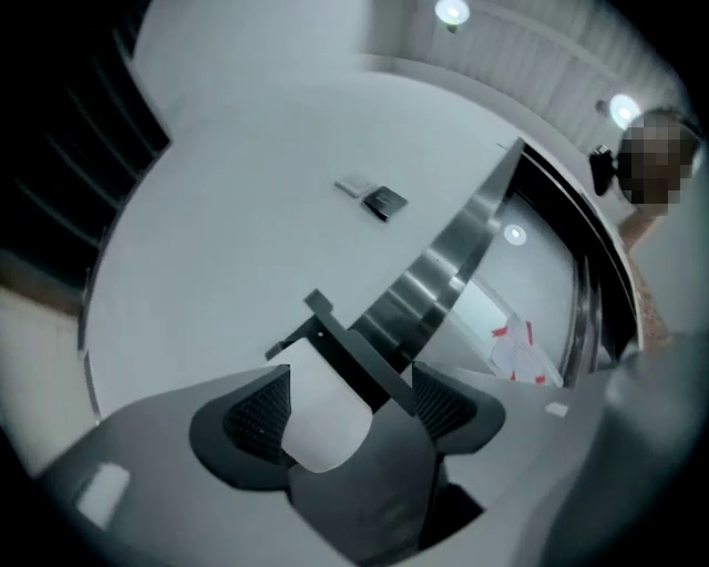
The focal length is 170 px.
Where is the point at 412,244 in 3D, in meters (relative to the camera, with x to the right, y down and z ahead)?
(0.132, -0.086, 0.361)

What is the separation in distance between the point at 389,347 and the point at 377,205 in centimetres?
32.0

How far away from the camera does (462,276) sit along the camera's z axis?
0.526m

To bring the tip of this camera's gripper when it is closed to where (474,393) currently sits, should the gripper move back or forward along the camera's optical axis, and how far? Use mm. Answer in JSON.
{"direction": "back", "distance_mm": 64}

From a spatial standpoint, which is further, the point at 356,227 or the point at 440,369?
the point at 356,227

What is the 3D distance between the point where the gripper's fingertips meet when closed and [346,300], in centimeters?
20.5

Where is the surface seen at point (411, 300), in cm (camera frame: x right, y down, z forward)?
(9.4, 3.0, 26.6)

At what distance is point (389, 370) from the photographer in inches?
5.64

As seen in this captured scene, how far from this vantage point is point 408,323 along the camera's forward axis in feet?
0.829

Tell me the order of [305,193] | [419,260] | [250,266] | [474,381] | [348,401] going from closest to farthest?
[474,381] → [348,401] → [419,260] → [250,266] → [305,193]

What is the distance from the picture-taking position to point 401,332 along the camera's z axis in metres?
0.248

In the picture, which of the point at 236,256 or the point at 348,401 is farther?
the point at 236,256

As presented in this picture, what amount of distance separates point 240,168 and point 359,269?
22.26 inches

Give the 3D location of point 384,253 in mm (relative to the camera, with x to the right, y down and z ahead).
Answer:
(66, -63, 351)

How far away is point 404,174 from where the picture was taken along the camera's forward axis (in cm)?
45.0

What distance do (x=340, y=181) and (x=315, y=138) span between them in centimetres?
30.2

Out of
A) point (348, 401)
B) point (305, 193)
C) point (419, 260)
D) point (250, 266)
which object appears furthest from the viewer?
point (305, 193)

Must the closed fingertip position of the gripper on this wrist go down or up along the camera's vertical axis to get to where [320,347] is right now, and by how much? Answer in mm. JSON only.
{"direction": "down", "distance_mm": 42}

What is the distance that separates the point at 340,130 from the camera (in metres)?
0.544

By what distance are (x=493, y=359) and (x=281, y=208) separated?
0.788 metres

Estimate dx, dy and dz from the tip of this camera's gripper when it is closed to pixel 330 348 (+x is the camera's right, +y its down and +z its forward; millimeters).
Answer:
(-42, 43, 122)

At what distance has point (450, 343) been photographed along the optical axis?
0.457 meters

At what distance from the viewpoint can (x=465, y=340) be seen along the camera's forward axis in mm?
459

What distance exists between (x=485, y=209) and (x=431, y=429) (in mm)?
510

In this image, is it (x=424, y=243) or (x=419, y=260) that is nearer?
(x=419, y=260)

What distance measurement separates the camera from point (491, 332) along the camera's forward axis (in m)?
0.466

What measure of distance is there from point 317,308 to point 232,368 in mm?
261
